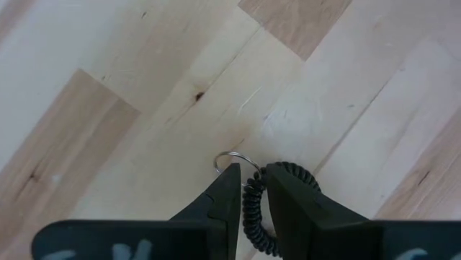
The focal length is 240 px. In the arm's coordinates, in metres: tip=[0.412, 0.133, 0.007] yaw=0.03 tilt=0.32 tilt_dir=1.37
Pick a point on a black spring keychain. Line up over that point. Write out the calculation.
Black spring keychain: pixel (263, 240)
Spot straight below the gripper: (249, 165)
Gap right in the picture ≈ 0.007 m
Gap up in the picture ≈ -0.039 m
Picture right, in the arm's axes = (cos(yaw), sin(yaw)) = (cos(0.03), sin(0.03)) = (1.000, 0.030)
Picture up, in the arm's axes = (-sin(yaw), cos(yaw)) = (-0.030, 1.000)
Move = gap right * picture right + gap up * picture up = 0.007 * (1.000, 0.030) + (-0.039) * (-0.030, 1.000) = (0.008, -0.039) m
Target = tip + move = (0.412, 0.133) + (0.008, -0.039) = (0.420, 0.094) m
Distance to move = sqrt(0.008^2 + (-0.039)^2) = 0.040 m
Lined up before the move (within 0.02 m)? 0.040 >= 0.02, so no
